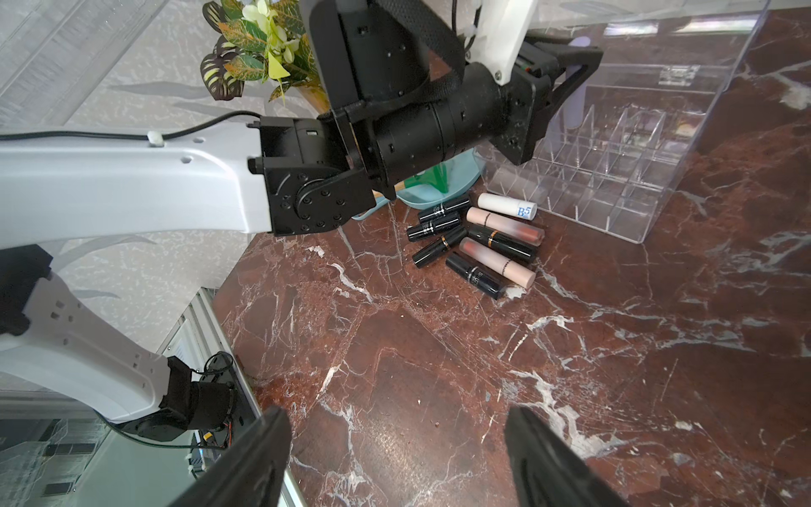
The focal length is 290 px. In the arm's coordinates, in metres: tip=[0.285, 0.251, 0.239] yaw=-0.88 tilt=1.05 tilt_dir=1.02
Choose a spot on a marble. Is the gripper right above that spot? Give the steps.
Marble: at (438, 373)
Where the gripper would land: (519, 421)
Gap right in the image ≈ -0.079 m
Gap up in the image ≈ 0.046 m
Image right, in the arm's axes = (cos(yaw), sin(yaw)) = (cos(-0.88), sin(-0.88)) = (0.637, -0.771)
Image up, in the arm's axes = (-sin(yaw), cos(yaw)) = (0.771, 0.637)
Move = gap right × image right + gap up × image up = -0.079 × (0.637, -0.771) + 0.046 × (0.771, 0.637) = (-0.015, 0.090) m
Goal = tip + move = (0.285, 0.251) + (-0.015, 0.090) = (0.270, 0.341) m
Distance to move = √((-0.015)² + 0.090²) = 0.091 m
Lined up (within 0.02 m)? 0.091 ≥ 0.02, so no
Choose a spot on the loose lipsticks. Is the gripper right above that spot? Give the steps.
Loose lipsticks: at (480, 236)
Where the gripper would land: (519, 421)
Gap right in the image ≈ -0.006 m
Gap up in the image ≈ 0.184 m
Image right, in the arm's axes = (cos(yaw), sin(yaw)) = (cos(-0.88), sin(-0.88)) = (0.637, -0.771)
Image up, in the arm's axes = (-sin(yaw), cos(yaw)) = (0.771, 0.637)
Move = gap right × image right + gap up × image up = -0.006 × (0.637, -0.771) + 0.184 × (0.771, 0.637) = (0.138, 0.122) m
Goal = tip + move = (0.285, 0.251) + (0.138, 0.122) = (0.423, 0.373) m
Distance to move = √(0.138² + 0.122²) = 0.184 m
Lined up (within 0.02 m)? 0.184 ≥ 0.02, so no
